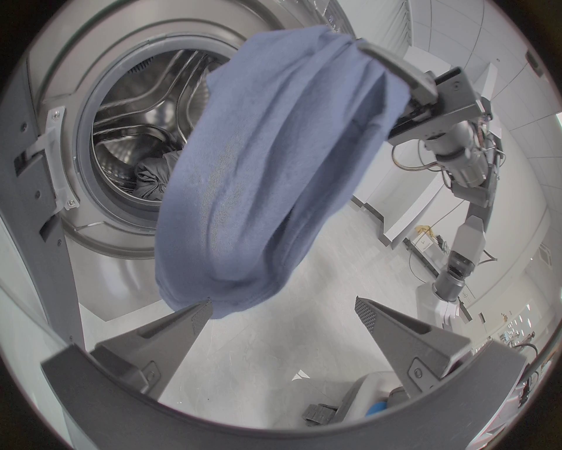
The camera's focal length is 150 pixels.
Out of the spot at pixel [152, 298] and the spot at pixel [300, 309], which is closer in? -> The spot at pixel [152, 298] is the nearer one.
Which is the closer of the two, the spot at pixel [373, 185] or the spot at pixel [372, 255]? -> The spot at pixel [372, 255] is the nearer one.
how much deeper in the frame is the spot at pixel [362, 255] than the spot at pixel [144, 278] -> 92.0 cm behind.
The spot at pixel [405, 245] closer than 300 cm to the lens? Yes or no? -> Yes.
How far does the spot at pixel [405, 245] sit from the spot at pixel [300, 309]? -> Somewhere around 230.9 cm.
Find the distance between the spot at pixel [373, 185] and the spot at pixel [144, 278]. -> My estimate is 264.2 cm.
